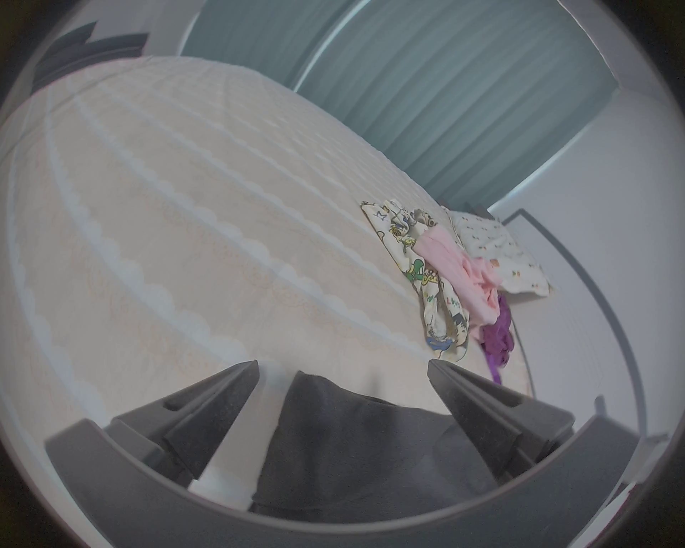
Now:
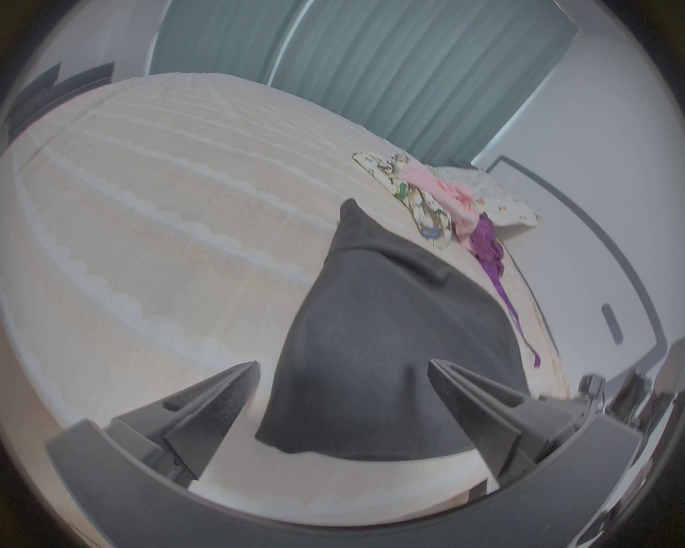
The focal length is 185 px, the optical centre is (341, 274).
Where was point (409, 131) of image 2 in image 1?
[430, 166]
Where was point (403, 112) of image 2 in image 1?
[428, 146]
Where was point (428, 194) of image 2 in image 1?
[448, 285]
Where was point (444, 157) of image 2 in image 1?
[460, 199]
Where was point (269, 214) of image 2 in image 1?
[186, 370]
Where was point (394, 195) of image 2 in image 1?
[404, 273]
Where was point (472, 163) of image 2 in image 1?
[488, 210]
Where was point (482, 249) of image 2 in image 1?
[492, 343]
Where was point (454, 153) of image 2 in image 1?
[472, 196]
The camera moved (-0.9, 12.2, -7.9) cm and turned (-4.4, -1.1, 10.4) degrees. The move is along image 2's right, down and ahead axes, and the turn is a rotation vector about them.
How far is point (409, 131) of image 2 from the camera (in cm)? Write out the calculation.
Same point in image 1: (430, 166)
Lens distortion: too large to triangulate
Depth ≈ 120.3 cm
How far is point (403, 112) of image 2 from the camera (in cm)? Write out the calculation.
Same point in image 1: (428, 146)
Lens distortion: too large to triangulate
Depth ≈ 109.6 cm
